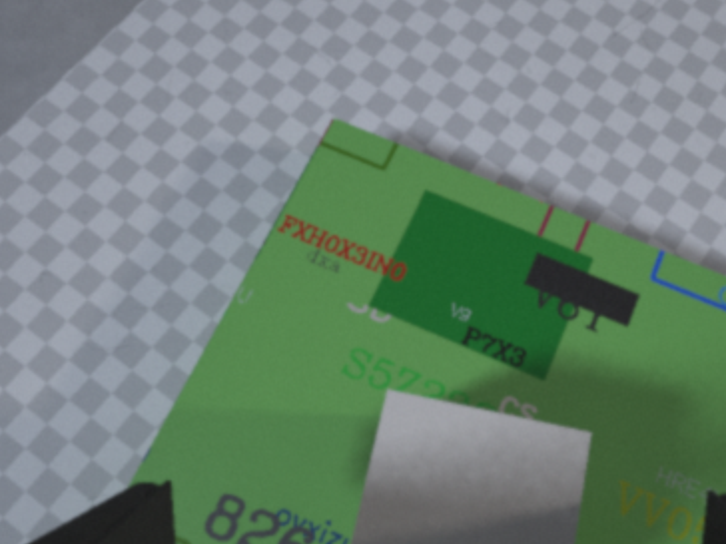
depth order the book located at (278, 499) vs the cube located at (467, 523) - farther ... The book
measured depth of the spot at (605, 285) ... 17.9 cm
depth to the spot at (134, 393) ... 20.8 cm
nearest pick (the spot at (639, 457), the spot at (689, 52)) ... The spot at (639, 457)
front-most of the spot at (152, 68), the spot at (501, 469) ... The spot at (501, 469)
